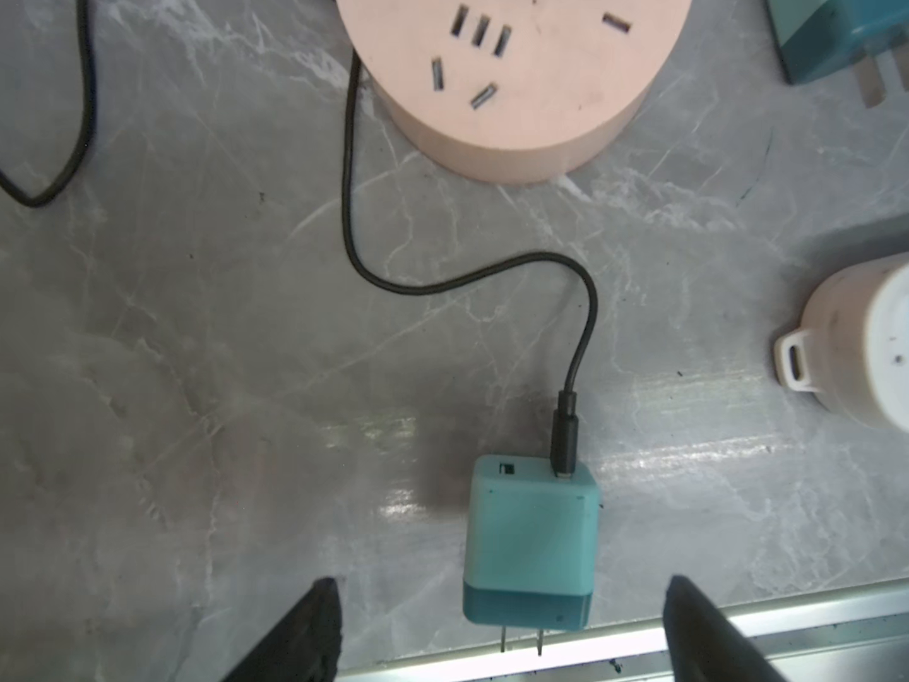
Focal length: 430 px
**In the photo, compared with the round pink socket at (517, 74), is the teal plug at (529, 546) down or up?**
down

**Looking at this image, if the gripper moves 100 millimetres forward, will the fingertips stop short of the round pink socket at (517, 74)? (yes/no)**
No

